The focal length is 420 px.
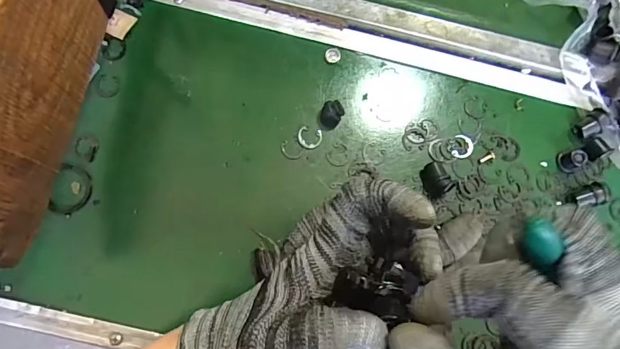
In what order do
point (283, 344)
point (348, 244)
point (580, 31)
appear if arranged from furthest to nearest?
point (580, 31) → point (348, 244) → point (283, 344)

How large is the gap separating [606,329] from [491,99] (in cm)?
23.7

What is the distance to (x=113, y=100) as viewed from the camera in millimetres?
323

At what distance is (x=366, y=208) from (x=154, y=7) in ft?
0.801

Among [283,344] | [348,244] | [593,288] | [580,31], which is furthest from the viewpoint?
[580,31]

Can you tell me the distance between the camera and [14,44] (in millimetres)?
195

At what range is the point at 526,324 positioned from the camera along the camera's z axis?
14.5 cm

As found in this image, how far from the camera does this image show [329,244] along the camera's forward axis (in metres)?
0.215

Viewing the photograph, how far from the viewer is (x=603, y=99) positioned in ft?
1.118

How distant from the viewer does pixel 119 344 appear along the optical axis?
0.294 metres

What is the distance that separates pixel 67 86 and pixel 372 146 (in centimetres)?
21.2

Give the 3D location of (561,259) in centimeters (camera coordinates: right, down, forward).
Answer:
(9.6, 3.2, 15.9)

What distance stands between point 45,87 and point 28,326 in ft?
0.571

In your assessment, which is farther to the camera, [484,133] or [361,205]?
[484,133]

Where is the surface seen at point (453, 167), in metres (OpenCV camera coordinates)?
(0.114, -0.006, 0.333)

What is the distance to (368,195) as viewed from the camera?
218mm

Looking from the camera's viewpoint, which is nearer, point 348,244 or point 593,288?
point 593,288

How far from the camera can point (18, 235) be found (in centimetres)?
23.2

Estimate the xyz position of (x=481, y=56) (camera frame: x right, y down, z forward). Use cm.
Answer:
(13.8, -9.5, 33.7)

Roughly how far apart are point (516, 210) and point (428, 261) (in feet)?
0.484

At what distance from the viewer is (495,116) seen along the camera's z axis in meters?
0.340

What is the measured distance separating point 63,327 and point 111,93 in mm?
173

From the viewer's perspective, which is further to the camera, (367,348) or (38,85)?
(38,85)
